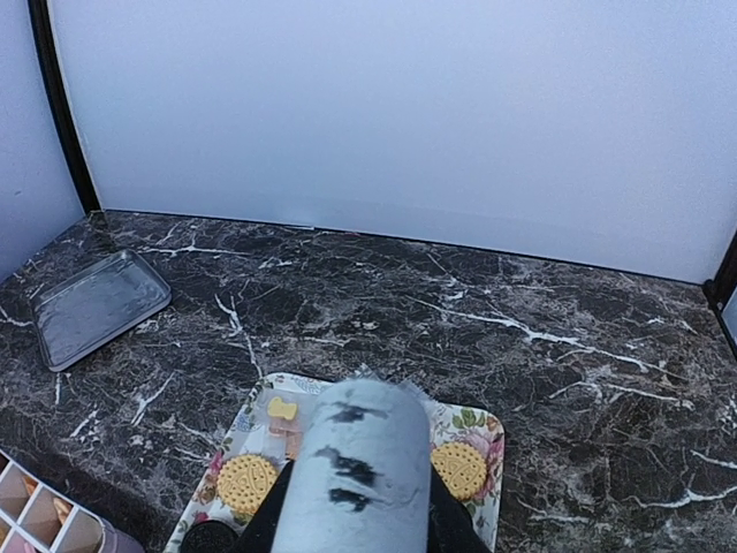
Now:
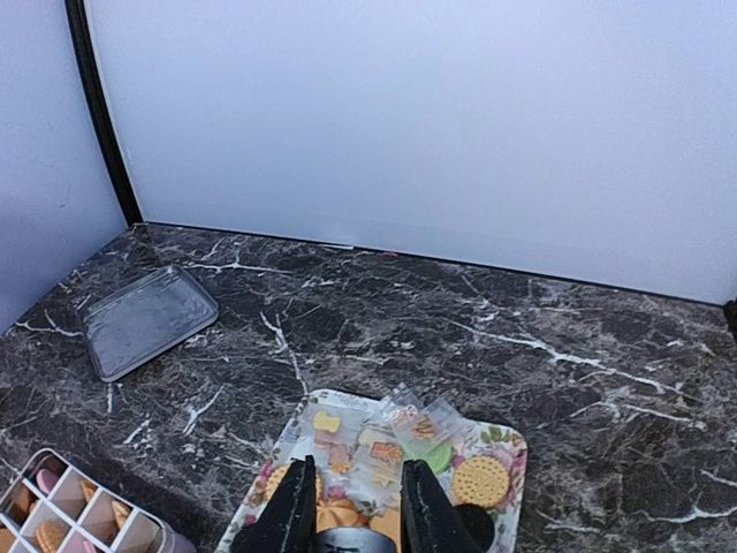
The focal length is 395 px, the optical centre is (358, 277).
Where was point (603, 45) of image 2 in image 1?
[575, 13]
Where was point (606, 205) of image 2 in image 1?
[579, 179]
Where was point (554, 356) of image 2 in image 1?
[529, 335]
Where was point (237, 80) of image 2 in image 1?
[195, 55]
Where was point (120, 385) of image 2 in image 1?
[68, 375]
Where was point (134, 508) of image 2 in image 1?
[74, 506]
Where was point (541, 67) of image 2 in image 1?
[510, 35]
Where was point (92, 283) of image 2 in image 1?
[46, 272]
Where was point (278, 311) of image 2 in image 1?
[233, 293]
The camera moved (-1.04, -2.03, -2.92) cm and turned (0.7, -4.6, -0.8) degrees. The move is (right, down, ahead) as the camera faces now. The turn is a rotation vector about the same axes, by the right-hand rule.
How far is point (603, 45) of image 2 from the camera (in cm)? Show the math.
Match in image 1: (575, 13)
Lens distortion: too large to triangulate
Estimated depth: about 33.9 cm
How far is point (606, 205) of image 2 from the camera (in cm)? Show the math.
Match in image 1: (579, 179)
Lens distortion: too large to triangulate
Estimated depth: about 44.7 cm
